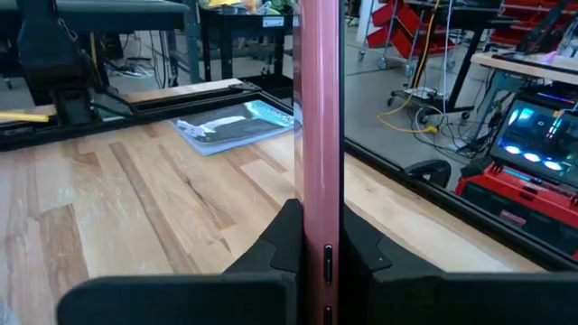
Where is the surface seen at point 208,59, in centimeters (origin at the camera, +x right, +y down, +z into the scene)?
(-73.7, -97.2, 270.6)

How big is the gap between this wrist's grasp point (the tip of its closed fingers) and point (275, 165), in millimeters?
371

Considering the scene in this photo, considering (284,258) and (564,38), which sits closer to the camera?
(284,258)

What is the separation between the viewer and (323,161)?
7.5 centimetres

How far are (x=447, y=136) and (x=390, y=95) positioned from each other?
3.742 ft

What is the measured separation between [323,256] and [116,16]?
3.064 feet

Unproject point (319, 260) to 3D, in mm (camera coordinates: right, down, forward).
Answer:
(8, 25, 75)

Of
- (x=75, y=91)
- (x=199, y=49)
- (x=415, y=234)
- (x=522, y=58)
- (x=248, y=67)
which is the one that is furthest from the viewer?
(x=248, y=67)

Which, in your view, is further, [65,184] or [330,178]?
[65,184]

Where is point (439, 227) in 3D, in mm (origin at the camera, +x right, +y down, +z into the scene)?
(199, 82, 382)

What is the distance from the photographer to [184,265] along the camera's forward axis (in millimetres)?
302

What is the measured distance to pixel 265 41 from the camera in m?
3.37

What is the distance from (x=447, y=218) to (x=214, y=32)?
8.389ft

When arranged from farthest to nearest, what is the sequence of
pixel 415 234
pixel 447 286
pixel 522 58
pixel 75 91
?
pixel 522 58 → pixel 75 91 → pixel 415 234 → pixel 447 286

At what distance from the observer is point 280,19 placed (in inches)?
100.35

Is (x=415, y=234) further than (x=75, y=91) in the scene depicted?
No

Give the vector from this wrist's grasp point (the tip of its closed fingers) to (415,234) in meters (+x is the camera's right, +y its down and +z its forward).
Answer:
(0.151, 0.070, 0.259)

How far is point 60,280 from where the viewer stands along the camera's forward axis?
27.7cm

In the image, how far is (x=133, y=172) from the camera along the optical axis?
1.415 ft

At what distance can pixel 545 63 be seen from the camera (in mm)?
1885

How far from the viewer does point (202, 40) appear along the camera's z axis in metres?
2.61

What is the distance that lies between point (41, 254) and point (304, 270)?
35.1cm

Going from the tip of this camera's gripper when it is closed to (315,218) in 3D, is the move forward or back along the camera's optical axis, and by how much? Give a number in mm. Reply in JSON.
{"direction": "back", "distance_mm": 33}

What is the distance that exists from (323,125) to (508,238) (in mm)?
402

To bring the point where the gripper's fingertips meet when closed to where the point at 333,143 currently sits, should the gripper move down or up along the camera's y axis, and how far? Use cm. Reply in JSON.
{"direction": "up", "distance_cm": 2.4}

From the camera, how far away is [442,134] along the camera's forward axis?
9.545ft

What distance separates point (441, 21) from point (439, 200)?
3456 millimetres
